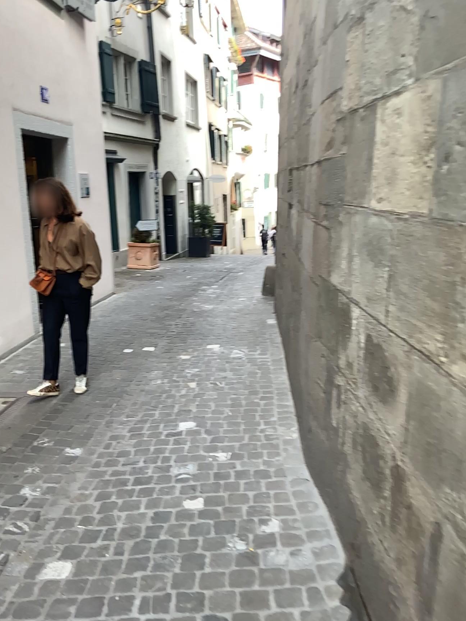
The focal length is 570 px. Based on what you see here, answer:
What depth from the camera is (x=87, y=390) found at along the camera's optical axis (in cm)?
438

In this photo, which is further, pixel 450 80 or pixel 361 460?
pixel 361 460

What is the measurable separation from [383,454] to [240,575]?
2.71 ft

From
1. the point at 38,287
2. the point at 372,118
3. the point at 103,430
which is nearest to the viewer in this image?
the point at 372,118

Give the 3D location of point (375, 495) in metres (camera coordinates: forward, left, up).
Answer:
(1.97, -0.48, -0.63)

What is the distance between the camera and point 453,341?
4.45 feet

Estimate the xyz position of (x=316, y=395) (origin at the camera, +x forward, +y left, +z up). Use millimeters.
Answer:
(2762, -399, -407)

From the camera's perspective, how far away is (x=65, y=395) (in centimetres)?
419

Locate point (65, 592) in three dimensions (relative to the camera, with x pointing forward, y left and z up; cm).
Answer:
(219, 64, -108)

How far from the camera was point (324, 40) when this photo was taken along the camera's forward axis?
2.64 meters

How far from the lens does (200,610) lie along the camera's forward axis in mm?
2060

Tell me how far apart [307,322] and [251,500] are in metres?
0.91

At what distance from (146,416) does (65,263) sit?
124 cm

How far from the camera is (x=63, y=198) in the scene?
4.17 m

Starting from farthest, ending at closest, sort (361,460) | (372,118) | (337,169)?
(337,169) > (361,460) > (372,118)

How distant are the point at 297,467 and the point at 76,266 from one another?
2.11 m

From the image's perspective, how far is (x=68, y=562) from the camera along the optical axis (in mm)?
2364

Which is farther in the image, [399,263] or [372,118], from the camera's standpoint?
[372,118]

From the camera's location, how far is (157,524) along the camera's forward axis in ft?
8.56

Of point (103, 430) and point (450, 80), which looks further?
point (103, 430)

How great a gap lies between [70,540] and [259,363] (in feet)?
8.76

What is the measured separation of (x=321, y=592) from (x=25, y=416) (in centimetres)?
244

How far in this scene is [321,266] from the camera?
2719 millimetres
